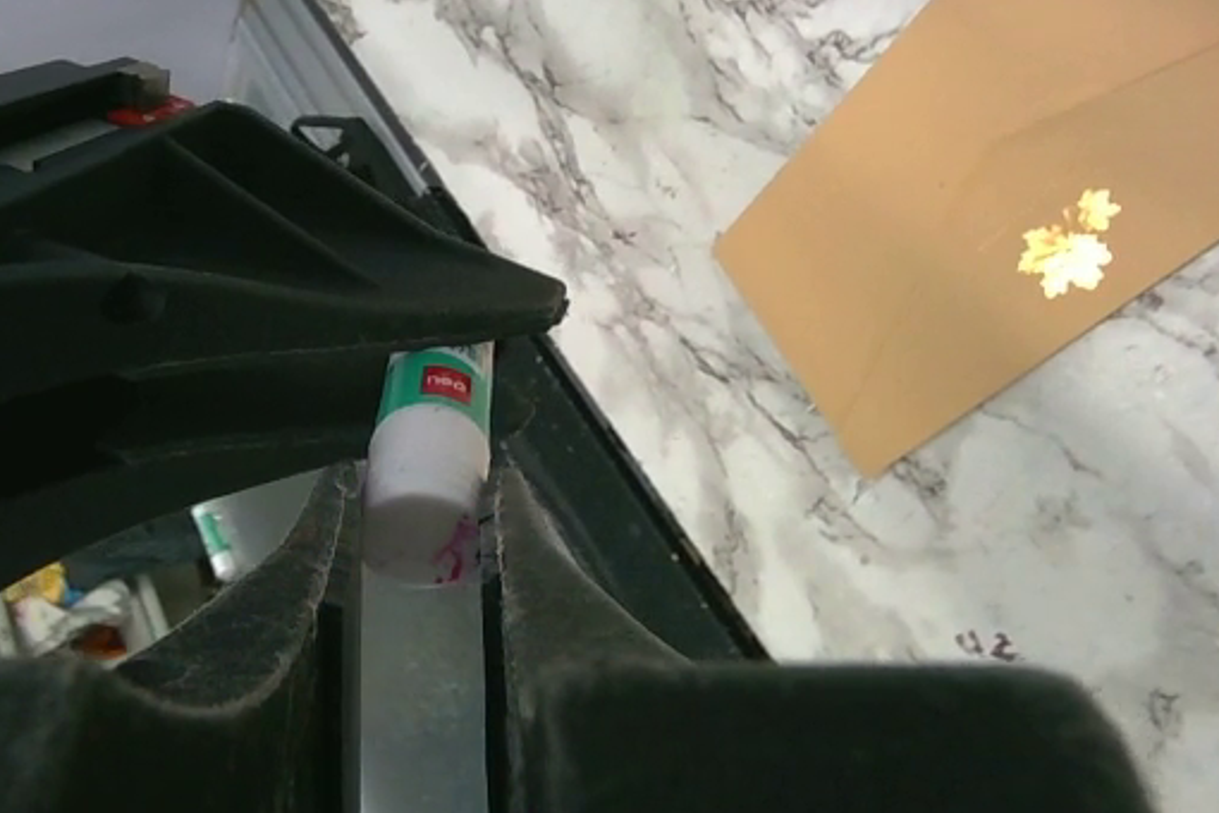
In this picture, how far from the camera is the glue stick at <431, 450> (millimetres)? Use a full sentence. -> The glue stick at <431, 450> has a depth from the camera of 144 millimetres.
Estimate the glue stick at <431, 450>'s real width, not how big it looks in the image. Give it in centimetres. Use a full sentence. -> The width of the glue stick at <431, 450> is 1.9 centimetres.
